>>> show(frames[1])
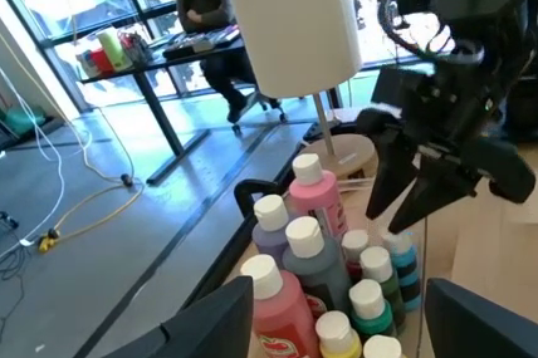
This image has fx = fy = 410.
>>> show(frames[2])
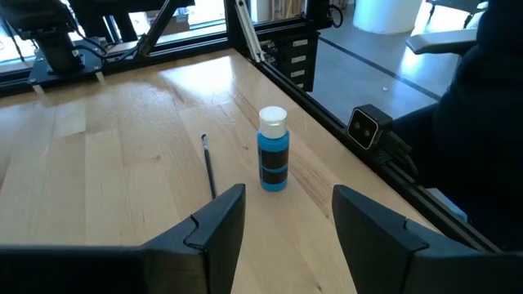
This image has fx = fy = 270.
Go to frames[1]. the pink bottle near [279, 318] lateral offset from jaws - Left: 26 mm
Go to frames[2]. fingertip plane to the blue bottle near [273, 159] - 161 mm
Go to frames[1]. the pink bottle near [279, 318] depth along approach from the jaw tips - 165 mm
